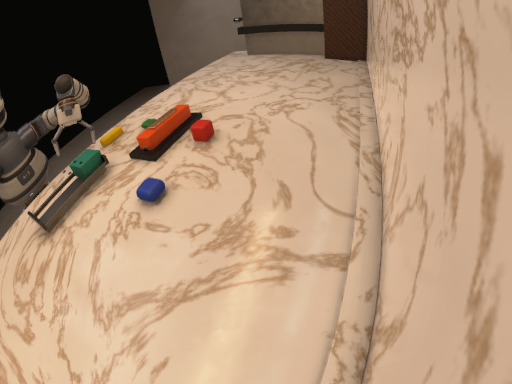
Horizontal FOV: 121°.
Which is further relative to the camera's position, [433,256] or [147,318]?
[147,318]

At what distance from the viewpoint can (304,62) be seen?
1197 millimetres

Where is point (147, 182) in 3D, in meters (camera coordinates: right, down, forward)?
(-0.238, -0.021, 0.493)

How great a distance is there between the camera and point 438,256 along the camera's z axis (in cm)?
13.6

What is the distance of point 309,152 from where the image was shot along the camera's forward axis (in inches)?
21.95

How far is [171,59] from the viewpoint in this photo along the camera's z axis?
3629 millimetres

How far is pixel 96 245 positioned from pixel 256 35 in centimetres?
152.5

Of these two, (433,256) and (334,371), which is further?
(334,371)

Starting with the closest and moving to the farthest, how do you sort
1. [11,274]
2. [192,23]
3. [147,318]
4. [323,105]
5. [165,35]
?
[147,318], [11,274], [323,105], [192,23], [165,35]

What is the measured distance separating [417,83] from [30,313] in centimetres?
76.9

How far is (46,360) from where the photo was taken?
0.232 metres

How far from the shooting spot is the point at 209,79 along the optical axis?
1.132 m

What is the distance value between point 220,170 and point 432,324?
1.628ft

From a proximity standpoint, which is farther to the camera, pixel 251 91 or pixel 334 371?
pixel 251 91

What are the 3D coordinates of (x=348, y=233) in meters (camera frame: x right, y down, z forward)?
(0.155, 0.069, 0.380)

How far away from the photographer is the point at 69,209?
1.701ft

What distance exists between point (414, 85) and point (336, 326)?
326 mm

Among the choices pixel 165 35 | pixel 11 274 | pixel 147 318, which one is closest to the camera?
pixel 147 318

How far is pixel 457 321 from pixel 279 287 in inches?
10.38

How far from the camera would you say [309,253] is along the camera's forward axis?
1.195 ft

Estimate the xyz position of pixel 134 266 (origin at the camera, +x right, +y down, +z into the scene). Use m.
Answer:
(-0.216, 0.132, 0.378)

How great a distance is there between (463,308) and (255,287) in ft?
0.930

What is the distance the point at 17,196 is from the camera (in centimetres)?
72.2
